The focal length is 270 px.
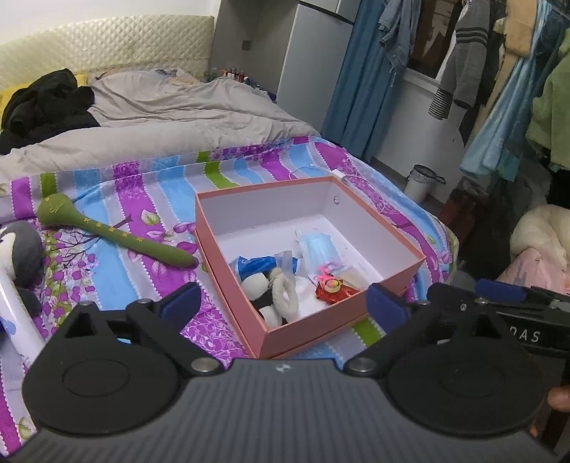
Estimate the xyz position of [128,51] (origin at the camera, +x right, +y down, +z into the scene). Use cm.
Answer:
(-106.9, -118.3, 130.3)

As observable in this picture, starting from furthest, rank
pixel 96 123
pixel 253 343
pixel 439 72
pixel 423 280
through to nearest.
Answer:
pixel 439 72
pixel 96 123
pixel 423 280
pixel 253 343

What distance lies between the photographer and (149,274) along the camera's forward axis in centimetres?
45.8

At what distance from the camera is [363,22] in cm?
184.9

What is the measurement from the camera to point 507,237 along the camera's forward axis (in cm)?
121.8

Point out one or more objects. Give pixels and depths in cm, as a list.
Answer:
- bed (142, 199): 59.7 cm

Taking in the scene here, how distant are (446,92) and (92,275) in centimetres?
146.9

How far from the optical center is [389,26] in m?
1.095

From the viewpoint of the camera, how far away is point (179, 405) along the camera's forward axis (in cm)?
4.2

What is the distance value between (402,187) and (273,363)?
2451 millimetres

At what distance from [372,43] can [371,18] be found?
26.2cm

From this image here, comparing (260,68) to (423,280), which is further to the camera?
(260,68)

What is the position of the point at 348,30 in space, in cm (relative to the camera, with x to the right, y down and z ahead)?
(59.1, -177.1, 191.3)

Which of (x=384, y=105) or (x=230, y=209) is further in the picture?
(x=384, y=105)

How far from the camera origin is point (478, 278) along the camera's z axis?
1.450 metres

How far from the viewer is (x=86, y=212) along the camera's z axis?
0.515 metres

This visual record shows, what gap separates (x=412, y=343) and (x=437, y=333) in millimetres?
19

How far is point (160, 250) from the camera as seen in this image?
481mm
